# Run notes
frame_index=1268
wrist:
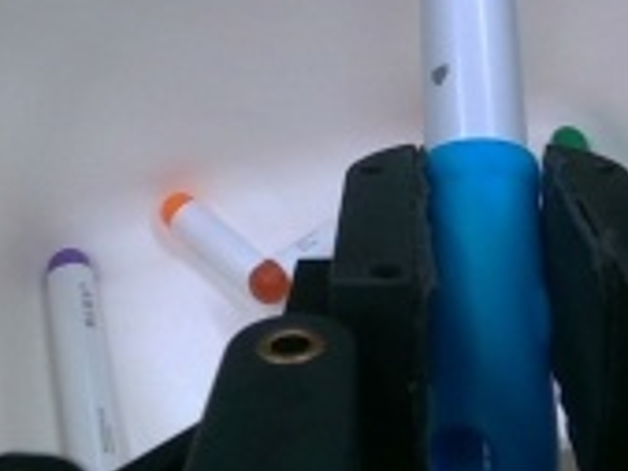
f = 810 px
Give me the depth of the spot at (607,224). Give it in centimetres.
Estimated at 7.8 cm.
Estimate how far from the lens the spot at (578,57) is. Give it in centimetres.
Around 31.2 cm.
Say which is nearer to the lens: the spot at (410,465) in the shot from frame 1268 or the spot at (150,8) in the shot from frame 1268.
the spot at (410,465) in the shot from frame 1268
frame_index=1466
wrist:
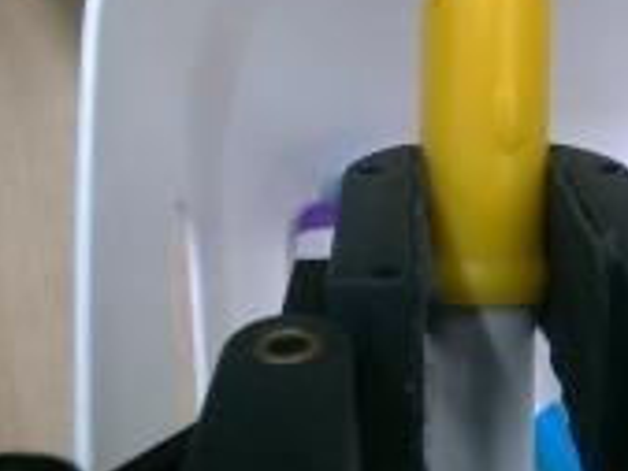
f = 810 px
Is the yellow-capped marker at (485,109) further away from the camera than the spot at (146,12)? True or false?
false
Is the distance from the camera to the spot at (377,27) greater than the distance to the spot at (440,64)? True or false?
true
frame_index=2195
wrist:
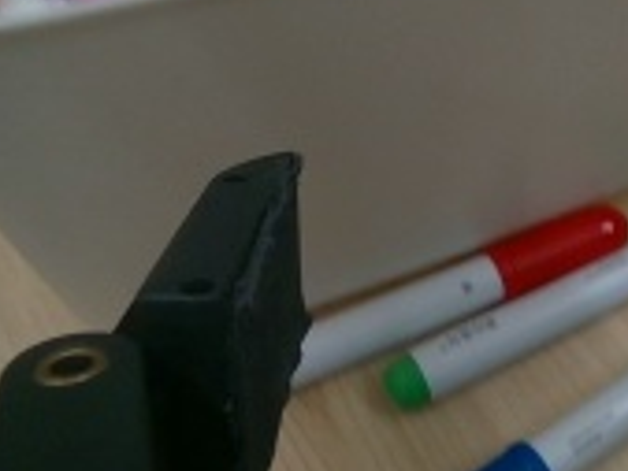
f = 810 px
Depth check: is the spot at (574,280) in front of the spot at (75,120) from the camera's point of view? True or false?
false
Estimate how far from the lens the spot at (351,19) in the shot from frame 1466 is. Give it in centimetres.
Around 17.7 cm.
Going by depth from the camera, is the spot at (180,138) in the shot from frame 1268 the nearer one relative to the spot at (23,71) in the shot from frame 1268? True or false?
false
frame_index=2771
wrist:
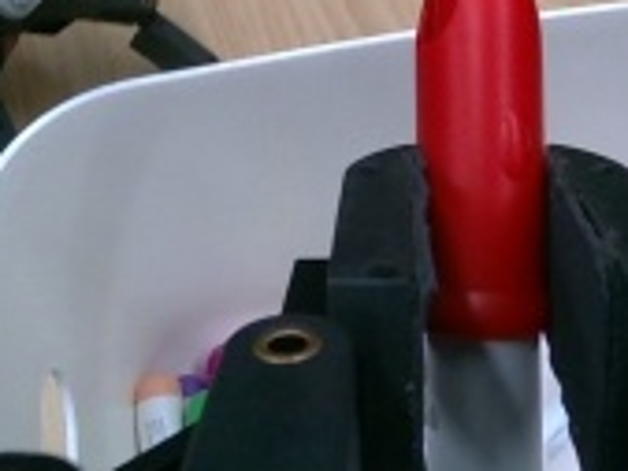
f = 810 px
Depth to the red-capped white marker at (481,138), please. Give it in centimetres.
It's about 9.4 cm away.
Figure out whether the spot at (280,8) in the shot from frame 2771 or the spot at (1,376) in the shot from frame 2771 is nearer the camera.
That would be the spot at (1,376) in the shot from frame 2771.
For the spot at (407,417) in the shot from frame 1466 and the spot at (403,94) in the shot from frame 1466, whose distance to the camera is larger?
The spot at (403,94) in the shot from frame 1466 lies farther out.
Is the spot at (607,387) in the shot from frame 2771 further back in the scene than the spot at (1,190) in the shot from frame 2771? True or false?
false
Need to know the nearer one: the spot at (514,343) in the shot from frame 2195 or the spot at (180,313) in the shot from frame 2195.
Closer: the spot at (180,313) in the shot from frame 2195
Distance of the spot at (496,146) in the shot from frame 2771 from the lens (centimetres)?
Roughly 9.4 cm.
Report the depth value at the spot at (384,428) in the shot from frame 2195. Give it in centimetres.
The camera is 22.9 cm from the spot at (384,428) in the shot from frame 2195.
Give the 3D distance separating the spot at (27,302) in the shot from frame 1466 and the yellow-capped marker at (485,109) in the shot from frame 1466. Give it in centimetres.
I get 19.8 cm.
